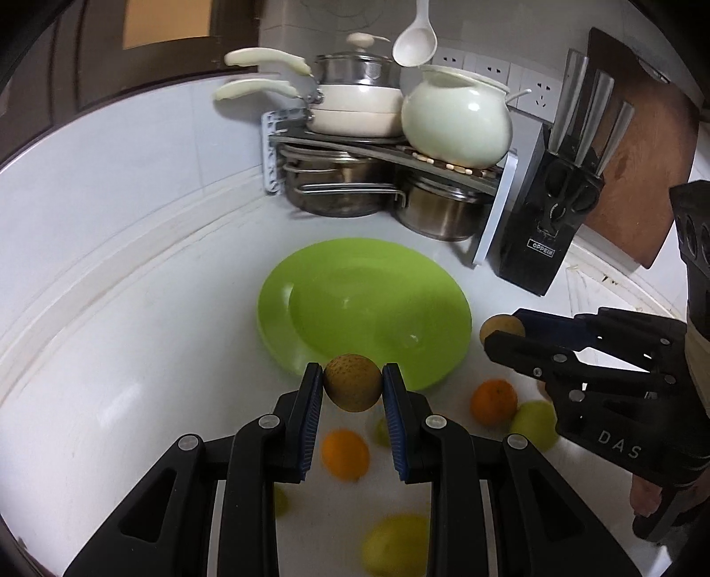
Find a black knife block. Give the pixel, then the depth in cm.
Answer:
(546, 213), 26.8 cm

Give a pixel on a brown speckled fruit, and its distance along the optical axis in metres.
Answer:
[353, 389], 0.110 metres

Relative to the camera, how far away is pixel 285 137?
0.373 meters

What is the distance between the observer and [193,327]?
253mm

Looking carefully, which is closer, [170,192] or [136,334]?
[136,334]

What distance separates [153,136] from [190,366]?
12.48 inches

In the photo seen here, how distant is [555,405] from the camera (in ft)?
0.268

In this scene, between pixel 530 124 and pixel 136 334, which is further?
pixel 530 124

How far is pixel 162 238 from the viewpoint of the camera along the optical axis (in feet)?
1.097

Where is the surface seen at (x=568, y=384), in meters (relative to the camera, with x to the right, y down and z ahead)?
(0.088, 0.034, 0.081)

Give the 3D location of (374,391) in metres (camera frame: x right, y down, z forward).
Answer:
(0.010, 0.039, 0.113)

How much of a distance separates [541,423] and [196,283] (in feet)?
1.268

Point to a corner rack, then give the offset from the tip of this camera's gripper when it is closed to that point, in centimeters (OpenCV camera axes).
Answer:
(377, 147), offset (3.7, -25.2, 21.0)

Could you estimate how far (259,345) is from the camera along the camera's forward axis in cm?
24.7

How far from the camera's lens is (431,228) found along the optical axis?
399 millimetres

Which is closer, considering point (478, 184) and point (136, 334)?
point (136, 334)

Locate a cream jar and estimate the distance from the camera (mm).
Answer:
[457,120], 245 mm

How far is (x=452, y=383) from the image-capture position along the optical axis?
23.2 cm

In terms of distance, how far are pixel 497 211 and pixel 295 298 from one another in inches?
10.09

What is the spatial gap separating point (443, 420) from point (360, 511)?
13.4 cm

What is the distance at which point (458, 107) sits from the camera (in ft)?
0.773

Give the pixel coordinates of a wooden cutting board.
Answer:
[639,147]

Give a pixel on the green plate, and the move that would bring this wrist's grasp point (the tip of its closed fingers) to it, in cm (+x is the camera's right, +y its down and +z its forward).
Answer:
[311, 271], offset (-4.7, -6.9, 18.1)
